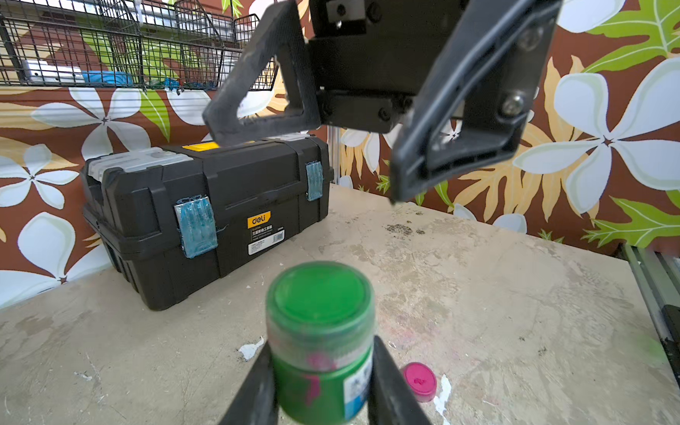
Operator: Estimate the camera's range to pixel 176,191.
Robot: about 32.4 centimetres
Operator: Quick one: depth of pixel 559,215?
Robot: about 60.4 centimetres
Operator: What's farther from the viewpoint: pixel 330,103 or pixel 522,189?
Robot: pixel 522,189
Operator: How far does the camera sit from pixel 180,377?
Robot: about 27.5 centimetres
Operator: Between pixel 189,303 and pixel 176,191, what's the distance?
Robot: about 15.7 centimetres
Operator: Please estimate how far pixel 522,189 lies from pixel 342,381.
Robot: about 70.9 centimetres
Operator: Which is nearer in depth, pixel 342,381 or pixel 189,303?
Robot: pixel 342,381
